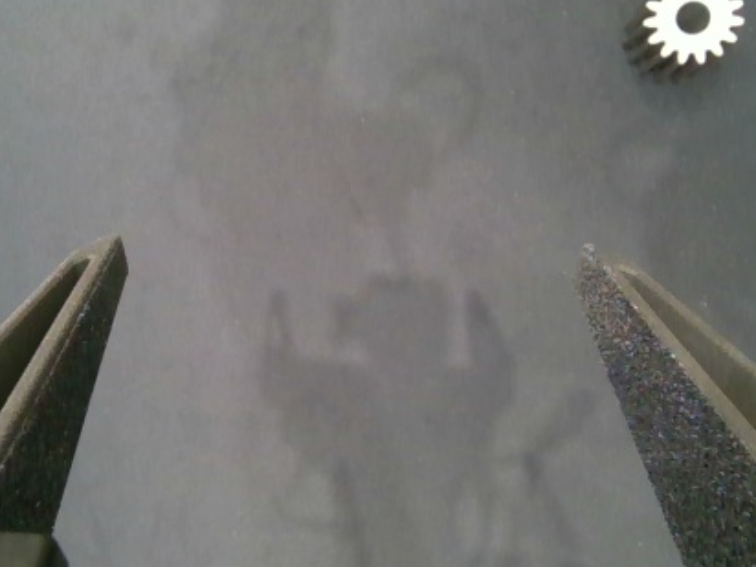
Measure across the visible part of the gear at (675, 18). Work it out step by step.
Physical span ≈ 4.1 cm
Edge pixels: (651, 0), (722, 54)
Span in the image = √((722 − 651)² + (54 − 0)²) = 89 px
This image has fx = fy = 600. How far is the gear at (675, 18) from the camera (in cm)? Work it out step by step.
Distance from the camera = focal length × physical span / span in the image = 600 × 4.1 / 89 = 27.6 cm
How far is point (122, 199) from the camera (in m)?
0.331
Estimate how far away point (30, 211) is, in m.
0.337
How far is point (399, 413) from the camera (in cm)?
31.6
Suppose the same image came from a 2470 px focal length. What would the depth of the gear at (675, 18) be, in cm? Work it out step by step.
Distance from the camera = focal length × physical span / span in the image = 2470 × 4.1 / 89 = 113.8 cm
